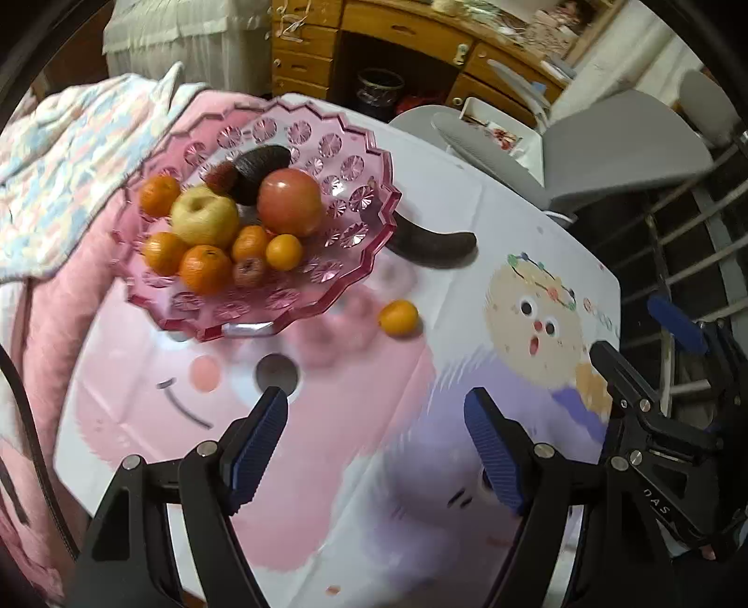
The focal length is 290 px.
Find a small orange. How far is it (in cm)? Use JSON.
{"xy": [398, 318], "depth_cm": 25.4}
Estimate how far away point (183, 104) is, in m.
0.456
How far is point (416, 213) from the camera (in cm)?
32.2
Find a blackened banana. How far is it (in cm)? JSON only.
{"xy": [435, 243], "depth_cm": 28.4}
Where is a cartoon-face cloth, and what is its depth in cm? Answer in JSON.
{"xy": [536, 328], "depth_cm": 31.3}
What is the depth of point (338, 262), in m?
0.233
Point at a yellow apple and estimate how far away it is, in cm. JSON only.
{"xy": [204, 216], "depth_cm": 20.8}
